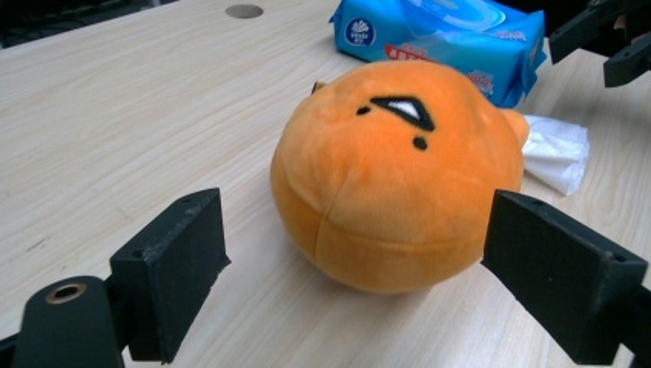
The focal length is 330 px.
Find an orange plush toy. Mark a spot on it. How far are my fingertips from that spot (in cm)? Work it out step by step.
Where the fingertips would meet: pixel (353, 206), depth ≈ 11.4 cm
Orange plush toy: pixel (395, 172), depth ≈ 12.2 cm
Forward = object depth - fingertip depth = 12.2 - 11.4 = 0.8 cm
Right of the fingertips ≈ 1.6 cm
Down from the fingertips ≈ -1.2 cm
Distance = √(forward² + right² + down²) = √(0.8² + 1.6² + (-1.2)²) = 2.2 cm
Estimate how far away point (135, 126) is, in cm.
27.1
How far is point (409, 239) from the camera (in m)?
0.13
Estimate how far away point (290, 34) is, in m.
0.40
